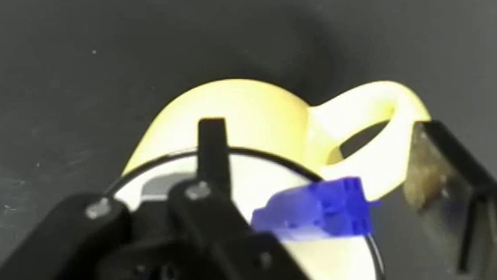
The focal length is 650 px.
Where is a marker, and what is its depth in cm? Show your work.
Position in the image: (313, 213)
Opposite edges: (308, 184), (313, 239)
Apparent size = √((313 - 308)² + (239 - 184)²) = 55 px
Physical size ≈ 1.5 cm
Distance from the camera = focal length · physical size / apparent size = 650 · 1.5 / 55 = 17.7 cm
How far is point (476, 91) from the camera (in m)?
0.27
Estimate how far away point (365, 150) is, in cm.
20.3
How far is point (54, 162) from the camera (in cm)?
29.6
